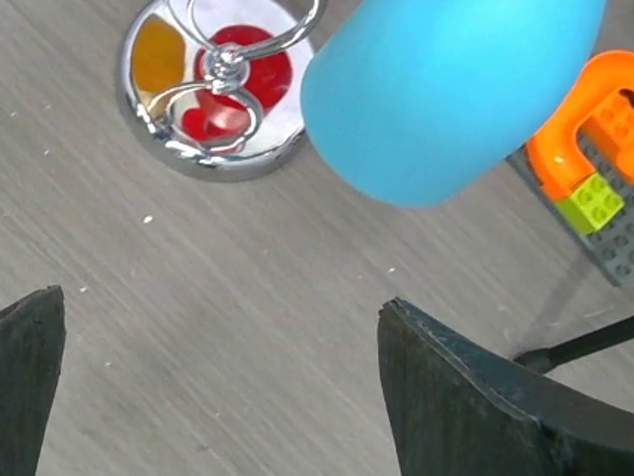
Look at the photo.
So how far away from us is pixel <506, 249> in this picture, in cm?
49.6 centimeters

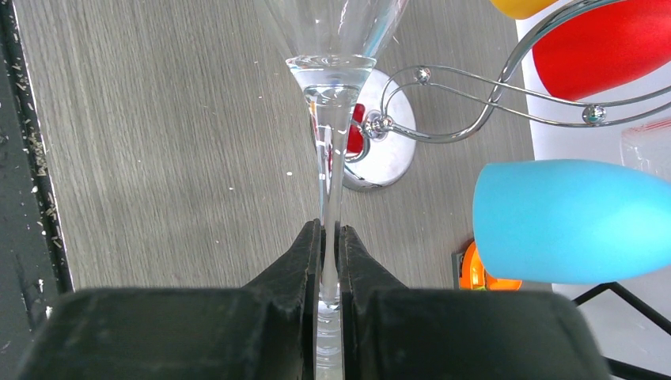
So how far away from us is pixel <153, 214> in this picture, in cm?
28.0 centimeters

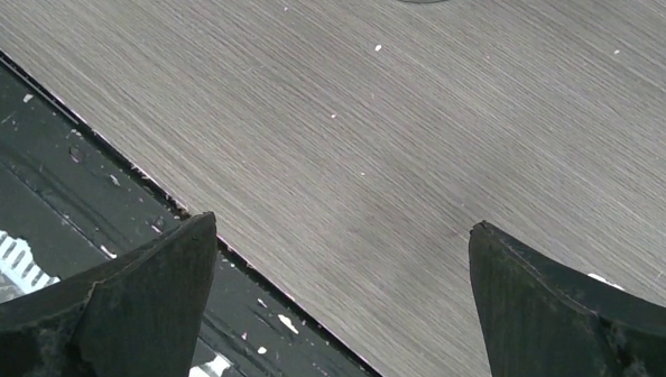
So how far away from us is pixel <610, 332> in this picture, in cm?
7.0 centimeters

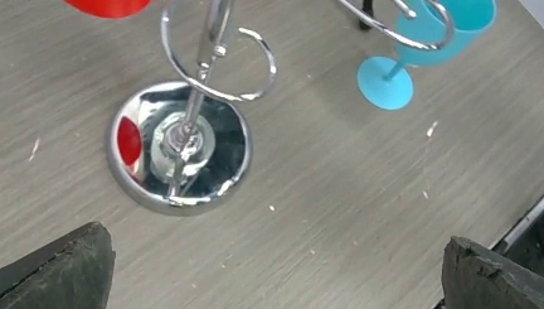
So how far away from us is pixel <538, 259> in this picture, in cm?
62.0 centimeters

